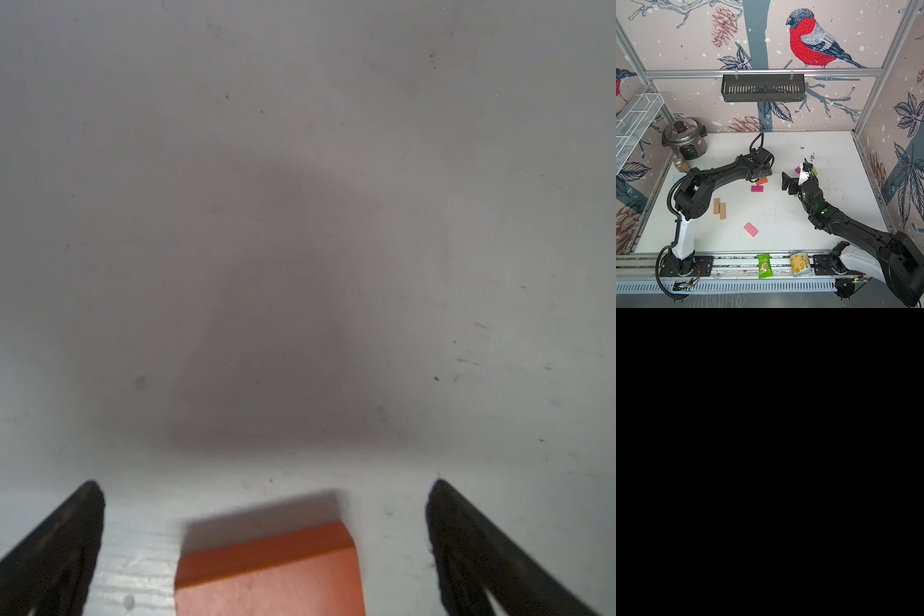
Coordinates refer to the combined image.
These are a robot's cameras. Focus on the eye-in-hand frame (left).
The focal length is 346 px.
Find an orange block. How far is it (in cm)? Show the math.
Position in the image: (270, 576)
Edge pixels: (177, 568), (359, 568)
Span in pixels = 359 - 177 = 182 px
Real span ≈ 6.0 cm
Depth = focal length × real span / span in pixels = 346 × 6.0 / 182 = 11.4 cm
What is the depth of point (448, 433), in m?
0.135
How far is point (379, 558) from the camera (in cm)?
13.0
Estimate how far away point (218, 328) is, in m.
0.127
